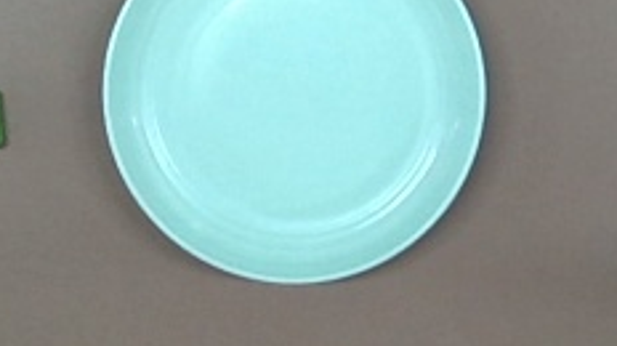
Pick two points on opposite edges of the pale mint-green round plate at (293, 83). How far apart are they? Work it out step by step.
True span ≈ 20.0 cm
Opposite edges: (107, 55), (480, 130)
Span in the image = √((480 - 107)² + (130 - 55)²) = 380 px
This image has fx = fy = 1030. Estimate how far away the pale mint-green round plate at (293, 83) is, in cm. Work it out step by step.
Distance from the camera = focal length · true span / span in the image = 1030 · 20.0 / 380 = 54.2 cm
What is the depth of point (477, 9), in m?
0.554
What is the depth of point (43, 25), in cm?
56.0
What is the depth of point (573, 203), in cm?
56.8
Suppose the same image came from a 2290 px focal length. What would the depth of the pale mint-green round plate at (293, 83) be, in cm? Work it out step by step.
Distance from the camera = focal length · true span / span in the image = 2290 · 20.0 / 380 = 120.5 cm
